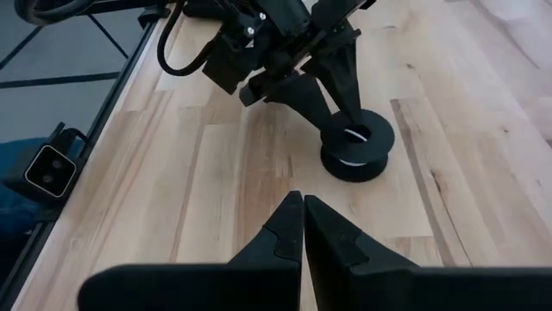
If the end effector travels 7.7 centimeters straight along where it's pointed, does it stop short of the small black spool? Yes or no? Yes.
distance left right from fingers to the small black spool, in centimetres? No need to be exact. I'd say 6 centimeters right.
